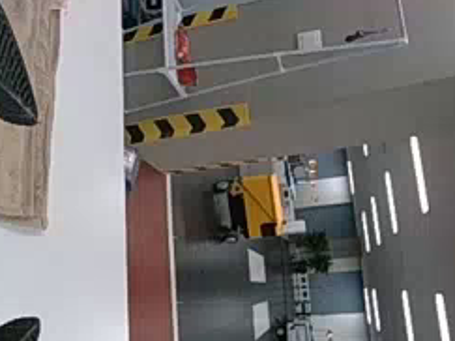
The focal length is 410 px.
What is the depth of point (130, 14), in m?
2.519
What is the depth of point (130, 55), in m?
2.462
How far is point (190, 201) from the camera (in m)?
3.956
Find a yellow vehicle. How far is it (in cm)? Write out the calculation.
Pixel: (248, 197)
Edge pixels: (245, 179), (252, 236)
Size in the image = √((252 − 245)² + (236 − 179)²) = 57 px
Physical size ≈ 68.4 cm
Distance from the camera = focal length × physical size / size in the image = 410 × 68.4 / 57 = 492.0 cm
